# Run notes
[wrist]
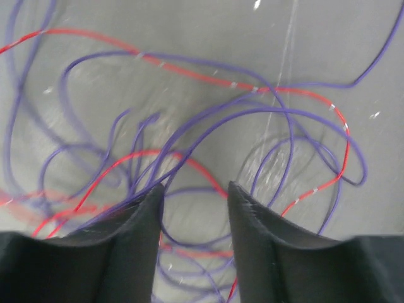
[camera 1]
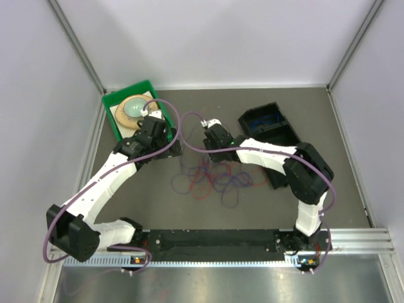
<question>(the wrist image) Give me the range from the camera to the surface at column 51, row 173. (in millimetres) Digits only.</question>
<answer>193</answer>
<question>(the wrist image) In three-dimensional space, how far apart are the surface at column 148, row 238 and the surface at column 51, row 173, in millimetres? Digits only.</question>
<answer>133</answer>
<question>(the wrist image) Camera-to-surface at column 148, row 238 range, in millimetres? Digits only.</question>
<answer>103</answer>
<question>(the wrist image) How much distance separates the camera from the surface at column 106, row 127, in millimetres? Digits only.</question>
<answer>183</answer>
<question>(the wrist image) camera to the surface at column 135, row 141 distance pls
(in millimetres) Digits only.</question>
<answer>185</answer>
